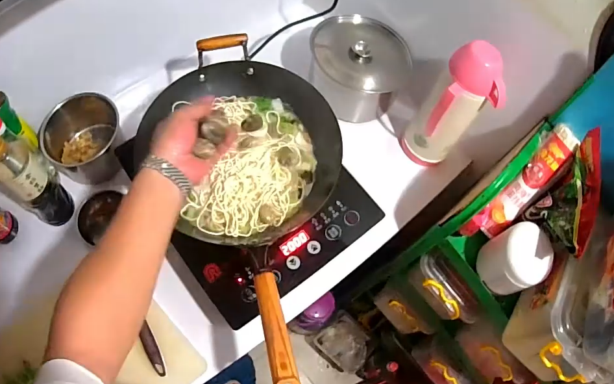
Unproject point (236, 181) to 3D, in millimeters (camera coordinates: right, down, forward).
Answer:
(-115, -18, 649)

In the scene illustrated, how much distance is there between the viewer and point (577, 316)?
0.47m

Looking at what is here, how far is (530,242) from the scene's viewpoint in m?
0.58

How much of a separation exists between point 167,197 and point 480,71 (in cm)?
55.1

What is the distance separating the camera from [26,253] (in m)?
0.65

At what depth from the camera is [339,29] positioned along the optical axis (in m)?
0.82

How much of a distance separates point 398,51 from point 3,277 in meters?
0.96

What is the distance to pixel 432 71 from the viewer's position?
800 millimetres

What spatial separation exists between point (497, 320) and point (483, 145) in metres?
0.36

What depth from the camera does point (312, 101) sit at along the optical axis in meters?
0.65

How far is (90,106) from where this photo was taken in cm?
68.2

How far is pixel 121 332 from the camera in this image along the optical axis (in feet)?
1.14

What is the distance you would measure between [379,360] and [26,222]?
1125mm

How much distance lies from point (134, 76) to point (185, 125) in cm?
52.2

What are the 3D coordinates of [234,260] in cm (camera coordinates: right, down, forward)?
(-11.8, 11.3, 63.9)

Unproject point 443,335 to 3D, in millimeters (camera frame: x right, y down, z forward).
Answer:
(338, 340, 883)

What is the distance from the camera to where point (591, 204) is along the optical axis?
51.0 cm
